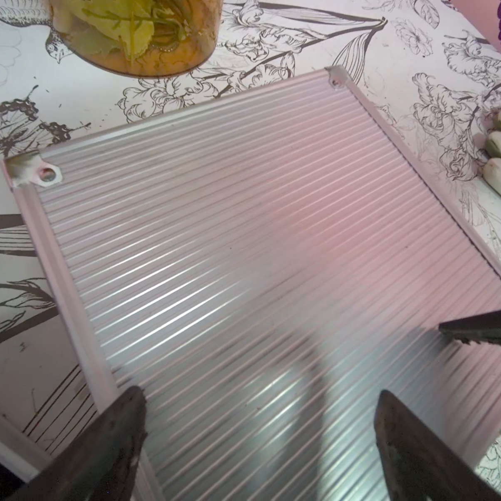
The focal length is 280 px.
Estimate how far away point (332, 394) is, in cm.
11.3
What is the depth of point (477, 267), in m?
0.159
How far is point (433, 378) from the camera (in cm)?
12.5
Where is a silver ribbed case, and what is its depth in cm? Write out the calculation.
Location: (260, 259)
Edges: (84, 372), (467, 224)
Span in the image = √((467 − 84)² + (372 − 224)²) = 411 px
Real span ≈ 20.5 cm
Distance from the camera = focal length × real span / span in the image = 280 × 20.5 / 411 = 14.0 cm
